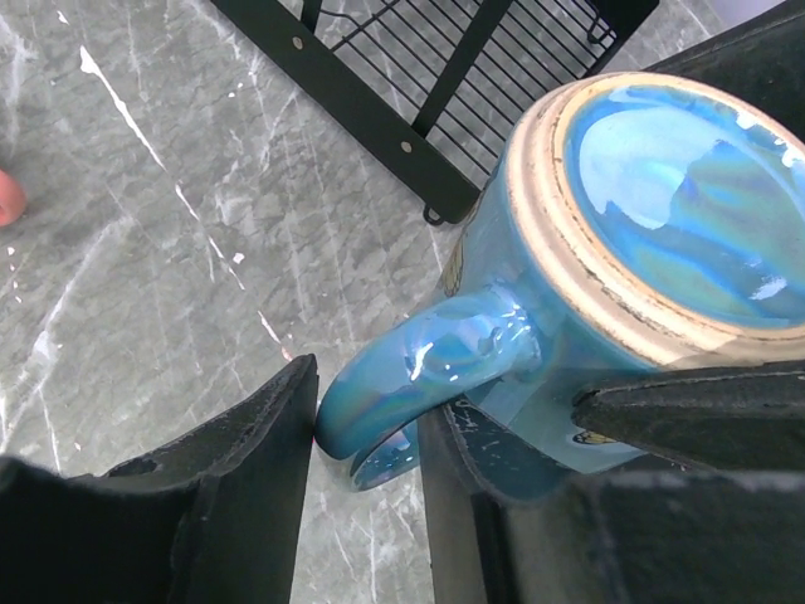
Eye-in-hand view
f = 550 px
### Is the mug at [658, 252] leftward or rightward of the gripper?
right

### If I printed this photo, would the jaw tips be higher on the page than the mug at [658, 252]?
no

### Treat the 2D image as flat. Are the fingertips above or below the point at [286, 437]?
above

